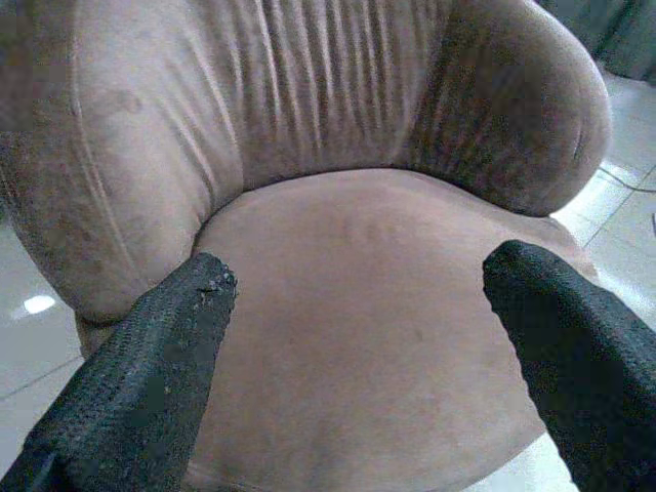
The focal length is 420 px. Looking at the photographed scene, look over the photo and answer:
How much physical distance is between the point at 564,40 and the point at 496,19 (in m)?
0.116

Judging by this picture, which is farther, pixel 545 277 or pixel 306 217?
pixel 306 217

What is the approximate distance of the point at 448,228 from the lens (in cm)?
69.3

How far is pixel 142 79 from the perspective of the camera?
1.580ft

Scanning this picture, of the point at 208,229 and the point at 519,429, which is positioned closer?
the point at 519,429

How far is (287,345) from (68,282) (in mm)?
245

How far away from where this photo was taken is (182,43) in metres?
0.545

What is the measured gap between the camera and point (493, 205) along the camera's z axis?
79.6cm

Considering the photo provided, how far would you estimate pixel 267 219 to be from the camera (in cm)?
67.1

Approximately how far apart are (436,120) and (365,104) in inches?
5.52

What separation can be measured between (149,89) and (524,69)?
1.895 ft

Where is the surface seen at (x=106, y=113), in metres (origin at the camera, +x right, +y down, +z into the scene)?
(-0.227, -0.136, 0.427)

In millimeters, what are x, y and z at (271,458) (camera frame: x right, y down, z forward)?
(-60, 221, 438)

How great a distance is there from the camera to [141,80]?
480 millimetres

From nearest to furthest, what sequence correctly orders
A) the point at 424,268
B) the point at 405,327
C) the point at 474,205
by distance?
the point at 405,327
the point at 424,268
the point at 474,205

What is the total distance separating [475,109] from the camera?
0.741 m

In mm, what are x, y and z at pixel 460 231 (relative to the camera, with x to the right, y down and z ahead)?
(218, -26, 694)

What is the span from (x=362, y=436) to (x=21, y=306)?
0.909m

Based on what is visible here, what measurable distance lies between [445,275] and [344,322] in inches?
6.91

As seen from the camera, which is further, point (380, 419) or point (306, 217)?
point (306, 217)

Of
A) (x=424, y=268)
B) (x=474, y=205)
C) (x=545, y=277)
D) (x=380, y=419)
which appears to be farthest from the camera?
(x=474, y=205)

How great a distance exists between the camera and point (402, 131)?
793 mm

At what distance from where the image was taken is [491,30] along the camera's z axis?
700 mm
